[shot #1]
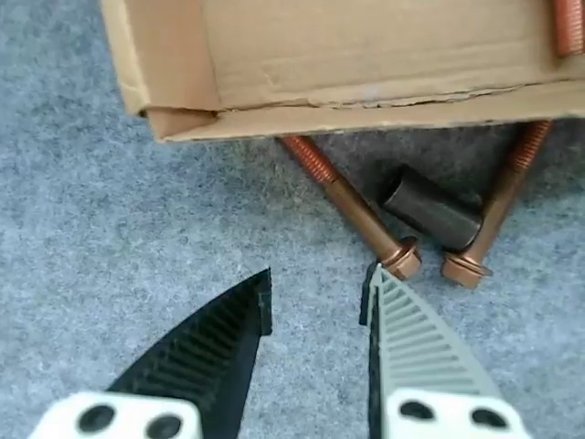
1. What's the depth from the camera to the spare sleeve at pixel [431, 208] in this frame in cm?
14.1 cm.
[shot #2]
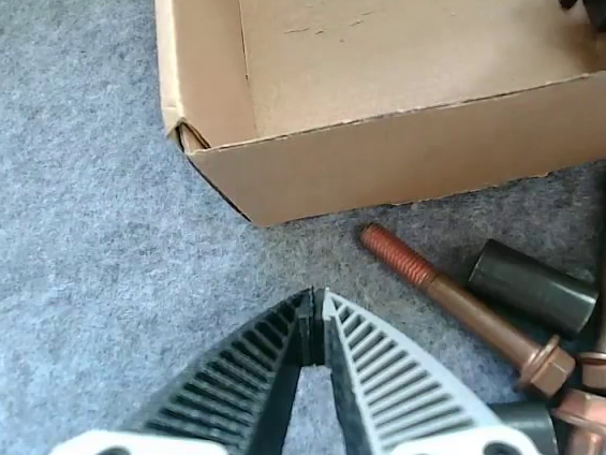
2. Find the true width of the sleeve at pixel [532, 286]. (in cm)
1.5 cm.
